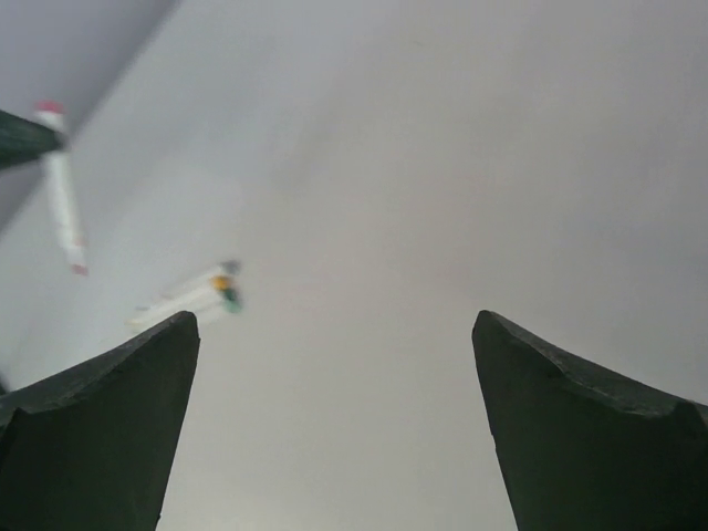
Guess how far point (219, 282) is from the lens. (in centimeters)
About 43.9 cm from the camera.
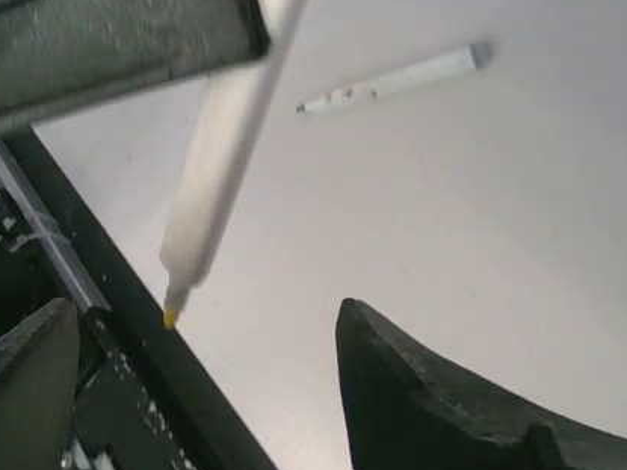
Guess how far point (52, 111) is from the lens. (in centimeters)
About 11.6 cm from the camera.
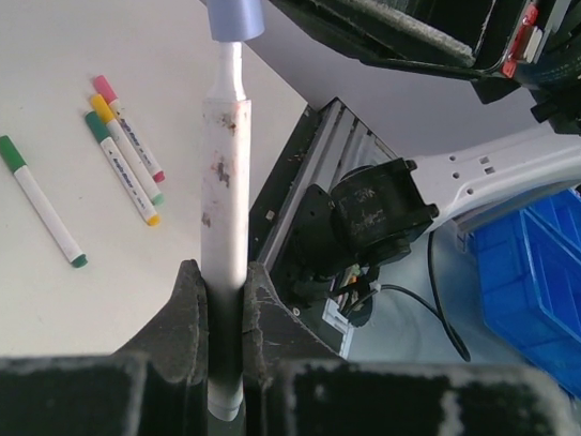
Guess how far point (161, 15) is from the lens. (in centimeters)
About 55.3 cm from the camera.
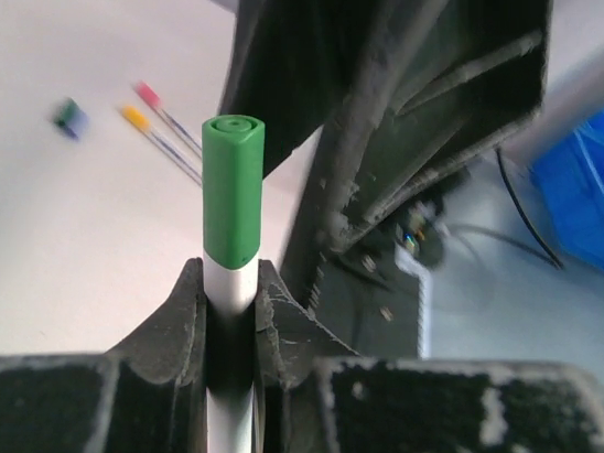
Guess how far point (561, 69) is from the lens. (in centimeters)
About 43.2 cm from the camera.
